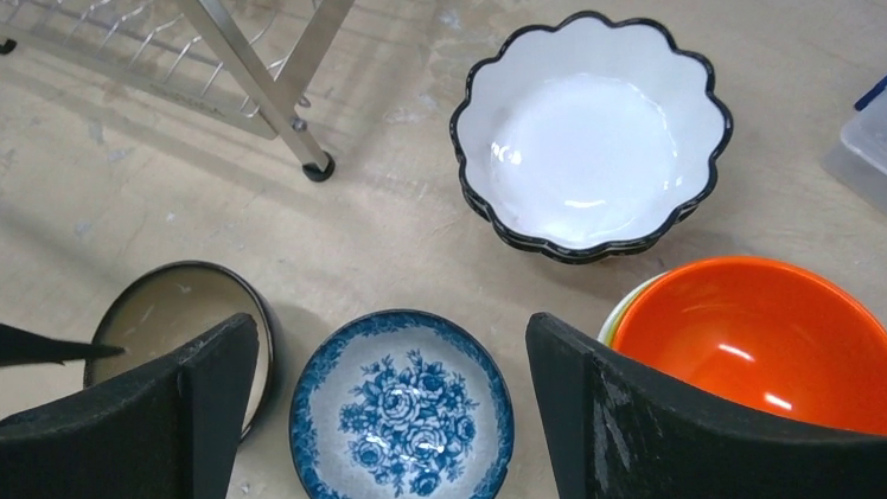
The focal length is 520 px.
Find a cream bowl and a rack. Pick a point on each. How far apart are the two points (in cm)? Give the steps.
Cream bowl: pixel (592, 123), depth ≈ 30.9 cm
Rack: pixel (148, 29), depth ≈ 46.5 cm
Gap across the image ≈ 36.8 cm
Depth gap = 46.5 − 30.9 = 15.6 cm
Distance = √(gap across the image² + depth gap²) = √(36.8² + 15.6²) = 40.0 cm
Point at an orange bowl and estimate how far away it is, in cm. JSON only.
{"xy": [741, 325], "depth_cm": 24.1}
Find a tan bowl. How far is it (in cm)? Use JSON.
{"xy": [190, 293], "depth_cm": 32.1}
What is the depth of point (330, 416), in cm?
30.1
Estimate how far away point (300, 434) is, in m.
0.28
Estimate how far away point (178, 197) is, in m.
0.41
